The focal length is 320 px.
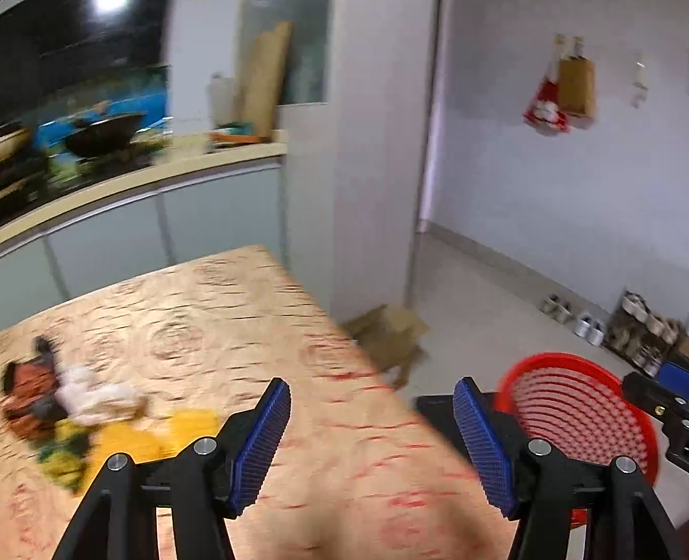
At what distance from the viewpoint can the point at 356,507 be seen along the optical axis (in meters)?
0.167

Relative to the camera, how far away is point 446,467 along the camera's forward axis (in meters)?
0.190

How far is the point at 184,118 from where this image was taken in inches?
43.92

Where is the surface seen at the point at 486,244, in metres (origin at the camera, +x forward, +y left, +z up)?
(1.990, -0.947, 0.252)

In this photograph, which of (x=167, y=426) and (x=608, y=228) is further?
(x=608, y=228)

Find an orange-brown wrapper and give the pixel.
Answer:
[31,394]

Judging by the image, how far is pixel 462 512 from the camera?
158mm

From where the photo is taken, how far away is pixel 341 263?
0.888 metres

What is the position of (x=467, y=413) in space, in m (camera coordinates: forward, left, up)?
(0.097, -0.042, -0.046)

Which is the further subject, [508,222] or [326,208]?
[508,222]

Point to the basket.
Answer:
(582, 412)

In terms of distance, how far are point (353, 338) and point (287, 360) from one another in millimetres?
744

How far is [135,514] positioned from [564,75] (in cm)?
193.7

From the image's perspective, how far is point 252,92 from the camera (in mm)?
909

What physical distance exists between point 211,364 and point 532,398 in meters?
0.352

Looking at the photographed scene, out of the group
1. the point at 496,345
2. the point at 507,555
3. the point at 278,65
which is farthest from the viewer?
the point at 496,345

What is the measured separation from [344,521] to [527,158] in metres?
1.955

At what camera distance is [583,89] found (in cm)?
102.7

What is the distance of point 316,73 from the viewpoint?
687 mm

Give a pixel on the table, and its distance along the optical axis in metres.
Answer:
[318, 480], 0.185 metres
